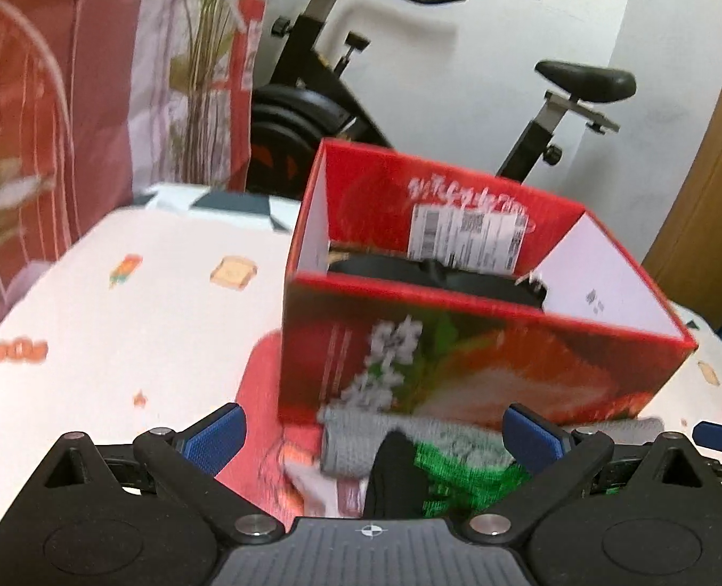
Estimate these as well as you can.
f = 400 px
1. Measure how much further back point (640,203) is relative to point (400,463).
approx. 533 millimeters
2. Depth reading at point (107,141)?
approx. 366 millimeters
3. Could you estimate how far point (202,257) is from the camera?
approx. 387 millimeters
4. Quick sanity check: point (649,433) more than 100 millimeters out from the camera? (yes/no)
yes
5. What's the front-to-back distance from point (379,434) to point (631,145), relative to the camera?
approx. 548 millimeters
